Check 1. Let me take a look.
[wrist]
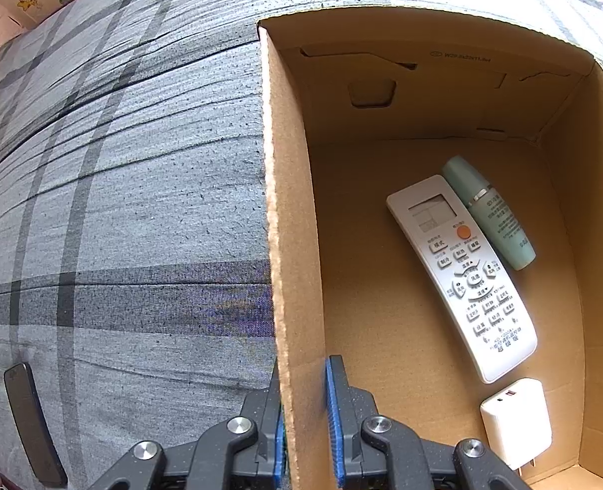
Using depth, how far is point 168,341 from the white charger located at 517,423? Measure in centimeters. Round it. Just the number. 25
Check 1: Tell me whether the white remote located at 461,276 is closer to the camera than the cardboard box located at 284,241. no
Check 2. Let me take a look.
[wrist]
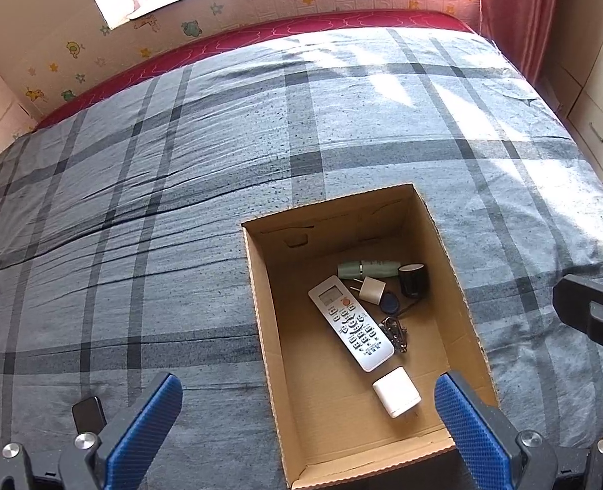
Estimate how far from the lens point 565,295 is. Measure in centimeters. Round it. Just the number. 8
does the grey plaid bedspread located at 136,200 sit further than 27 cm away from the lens yes
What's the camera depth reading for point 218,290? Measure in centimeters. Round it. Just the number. 45
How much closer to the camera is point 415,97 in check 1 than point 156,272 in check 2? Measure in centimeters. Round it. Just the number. 31
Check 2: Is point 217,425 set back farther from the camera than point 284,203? no
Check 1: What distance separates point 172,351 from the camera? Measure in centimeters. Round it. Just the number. 21
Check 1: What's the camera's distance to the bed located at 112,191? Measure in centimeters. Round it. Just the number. 26
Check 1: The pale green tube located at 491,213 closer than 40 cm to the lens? yes
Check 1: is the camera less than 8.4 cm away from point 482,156 no
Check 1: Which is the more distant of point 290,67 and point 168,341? point 168,341
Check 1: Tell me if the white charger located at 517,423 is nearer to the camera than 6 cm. no
